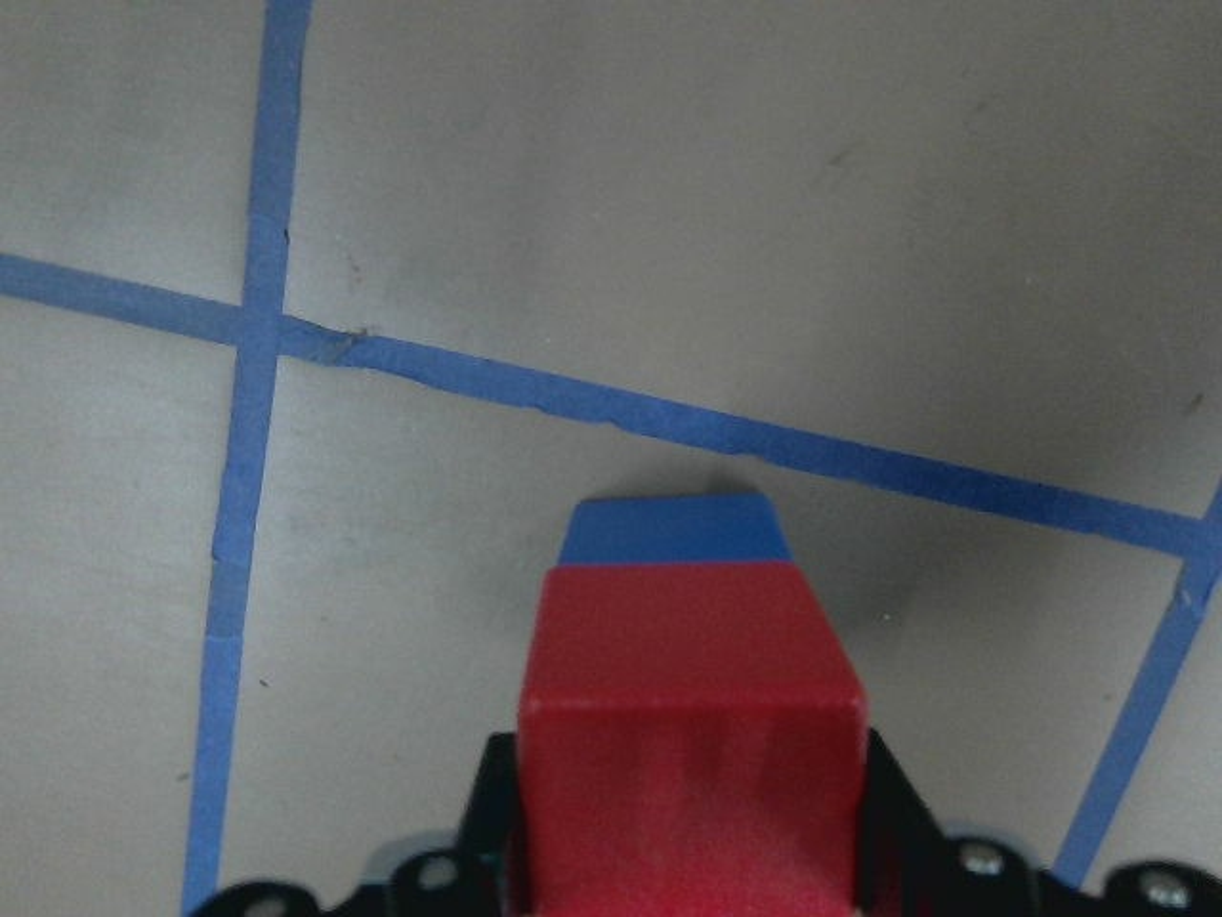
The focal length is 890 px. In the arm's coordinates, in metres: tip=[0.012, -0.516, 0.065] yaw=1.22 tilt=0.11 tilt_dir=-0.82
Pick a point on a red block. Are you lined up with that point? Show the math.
Red block: pixel (690, 717)
Going straight down, the gripper lands at: (680, 778)
Gap right in the image ≈ 0.001 m
Gap up in the image ≈ 0.027 m
Image right, in the arm's axes = (cos(yaw), sin(yaw)) = (cos(1.22), sin(1.22)) = (0.344, 0.939)
Image up, in the arm's axes = (-sin(yaw), cos(yaw)) = (-0.939, 0.344)
Move = gap right × image right + gap up × image up = 0.001 × (0.344, 0.939) + 0.027 × (-0.939, 0.344) = (-0.025, 0.010) m
Target = tip + move = (0.012, -0.516) + (-0.025, 0.010) = (-0.013, -0.506) m
Length of the move = √((-0.025)² + 0.010²) = 0.027 m
Lined up (within 0.02 m)? 0.027 ≥ 0.02, so no
